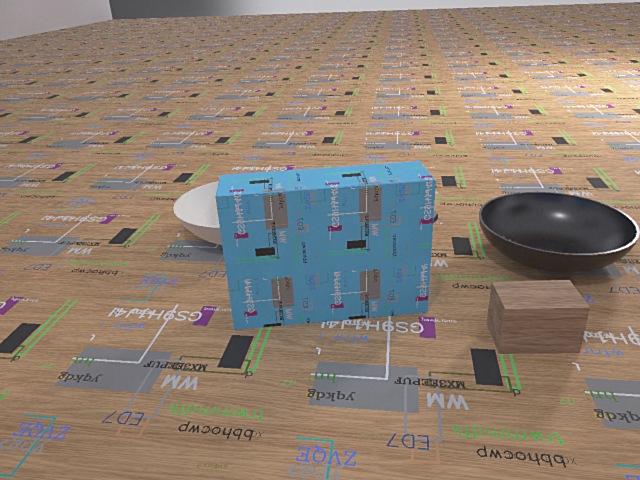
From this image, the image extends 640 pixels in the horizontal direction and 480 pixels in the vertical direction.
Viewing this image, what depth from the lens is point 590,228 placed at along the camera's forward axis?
2.407ft

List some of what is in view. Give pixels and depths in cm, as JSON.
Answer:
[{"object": "bowl", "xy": [557, 231], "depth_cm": 75.4}]

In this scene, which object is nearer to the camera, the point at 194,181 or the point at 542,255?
the point at 542,255

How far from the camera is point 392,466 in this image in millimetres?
422

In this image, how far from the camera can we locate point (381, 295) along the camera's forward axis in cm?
58.9

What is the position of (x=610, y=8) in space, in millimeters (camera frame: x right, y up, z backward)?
(2168, 1728, -3965)

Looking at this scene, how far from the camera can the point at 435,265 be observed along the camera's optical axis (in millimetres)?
700

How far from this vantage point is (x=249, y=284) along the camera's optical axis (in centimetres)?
56.6

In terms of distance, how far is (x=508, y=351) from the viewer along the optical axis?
0.54 meters

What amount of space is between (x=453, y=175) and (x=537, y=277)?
14.57 inches

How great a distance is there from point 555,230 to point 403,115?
0.73 metres

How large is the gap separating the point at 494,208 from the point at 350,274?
0.971 ft

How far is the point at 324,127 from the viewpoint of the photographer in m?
1.33

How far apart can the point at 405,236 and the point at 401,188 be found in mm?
55

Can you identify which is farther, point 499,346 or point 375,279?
point 375,279

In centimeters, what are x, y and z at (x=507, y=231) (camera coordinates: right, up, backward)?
(26.6, 1.2, -75.3)

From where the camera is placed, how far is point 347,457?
0.43 m

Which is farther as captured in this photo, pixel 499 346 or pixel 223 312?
pixel 223 312
